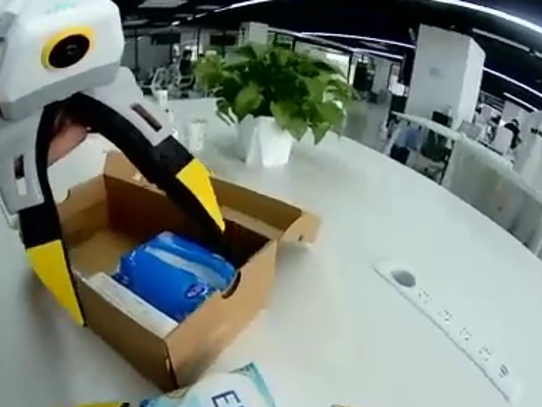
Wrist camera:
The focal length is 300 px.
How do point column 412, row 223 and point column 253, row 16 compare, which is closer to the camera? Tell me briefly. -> Point column 412, row 223 is the nearer one.
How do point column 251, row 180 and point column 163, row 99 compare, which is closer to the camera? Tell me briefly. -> Point column 251, row 180 is the nearer one.
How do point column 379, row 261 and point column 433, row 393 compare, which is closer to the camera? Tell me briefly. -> Point column 433, row 393 is the nearer one.
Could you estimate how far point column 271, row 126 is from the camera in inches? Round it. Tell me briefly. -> Depth: 27 inches.
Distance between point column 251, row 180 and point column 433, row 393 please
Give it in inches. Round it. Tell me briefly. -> Roughly 20 inches.
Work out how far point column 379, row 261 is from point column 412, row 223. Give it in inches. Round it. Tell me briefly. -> 8 inches
